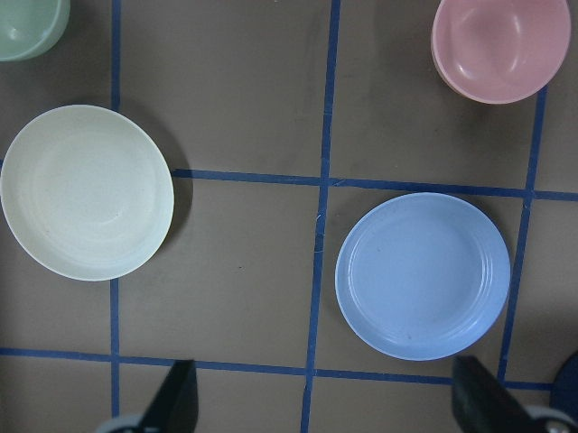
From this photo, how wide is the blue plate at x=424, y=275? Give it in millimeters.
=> 201 mm
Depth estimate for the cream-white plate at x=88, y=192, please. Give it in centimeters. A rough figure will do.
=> 49 cm
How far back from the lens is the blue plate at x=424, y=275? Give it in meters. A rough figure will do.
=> 0.50 m
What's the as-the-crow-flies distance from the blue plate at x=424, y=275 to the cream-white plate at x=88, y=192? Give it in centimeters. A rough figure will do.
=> 41 cm
